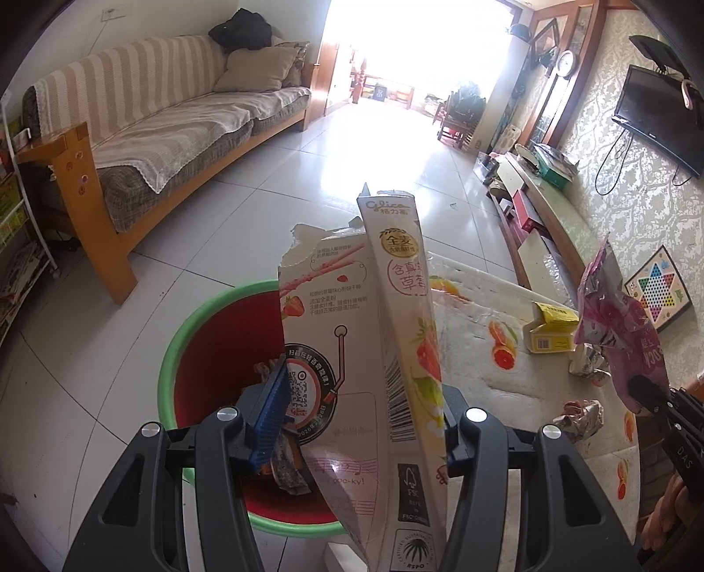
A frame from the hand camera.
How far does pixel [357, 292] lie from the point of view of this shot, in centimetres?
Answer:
10.3 centimetres
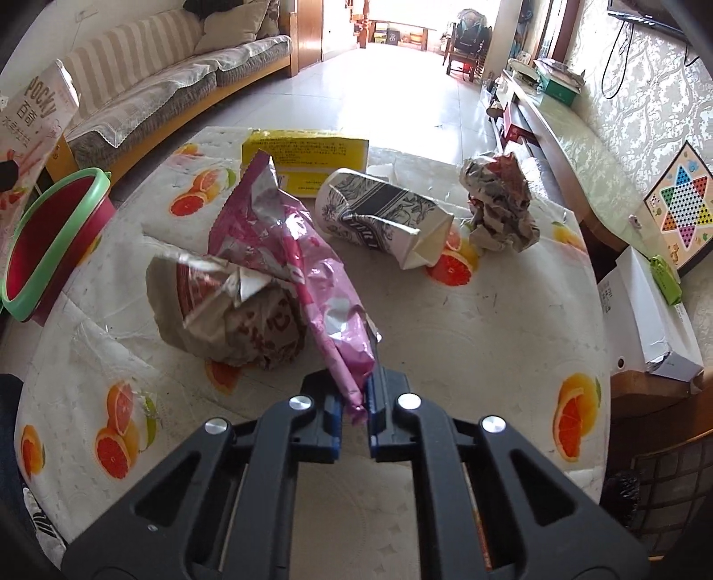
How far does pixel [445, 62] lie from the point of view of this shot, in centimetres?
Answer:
235.9 centimetres
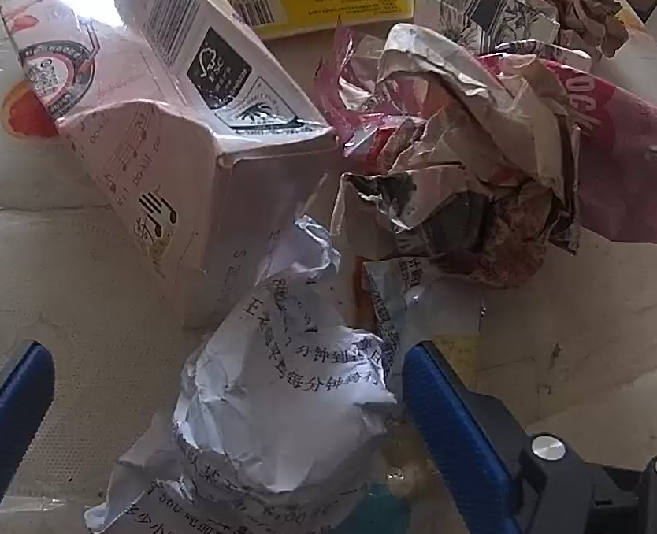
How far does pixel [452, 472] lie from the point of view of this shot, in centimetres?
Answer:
9.1 centimetres
